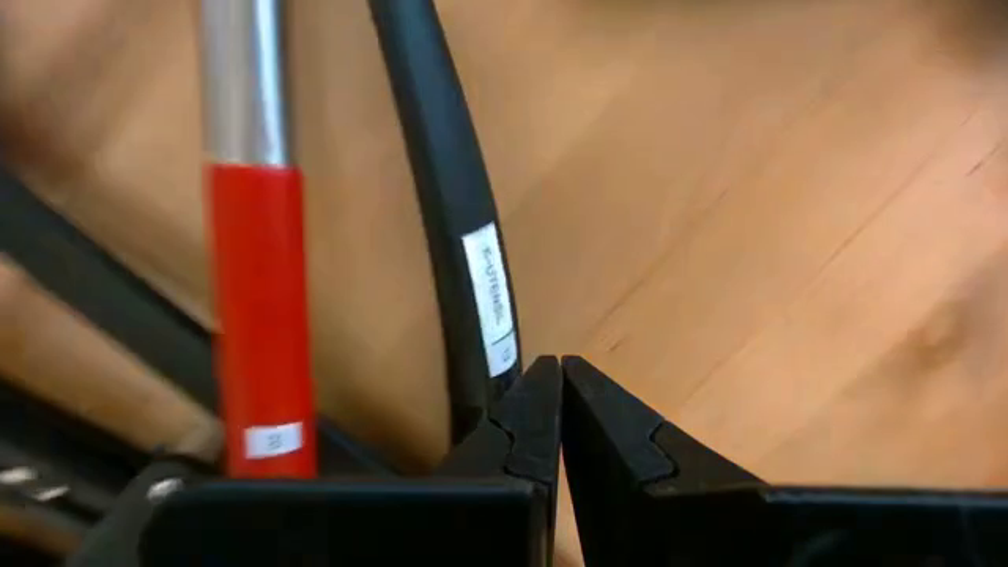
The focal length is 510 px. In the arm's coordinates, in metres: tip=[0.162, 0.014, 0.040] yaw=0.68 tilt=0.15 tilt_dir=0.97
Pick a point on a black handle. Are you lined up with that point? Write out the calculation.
Black handle: pixel (459, 254)
Going straight down, the gripper lands at: (516, 298)
Error right in the image: about -0.019 m
Error up in the image: about 0.022 m
Image right, in the arm's axes = (cos(yaw), sin(yaw)) = (cos(0.68), sin(0.68)) = (0.778, 0.629)
Image up, in the arm's axes = (-sin(yaw), cos(yaw)) = (-0.629, 0.778)
Move = error right * image right + error up * image up = -0.019 * (0.778, 0.629) + 0.022 * (-0.629, 0.778) = (-0.029, 0.005) m
New position = tip + move = (0.162, 0.014) + (-0.029, 0.005) = (0.133, 0.019) m
Distance to move = sqrt((-0.029)^2 + 0.005^2) = 0.029 m
Lined up (within 0.02 m)? 0.029 >= 0.02, so no
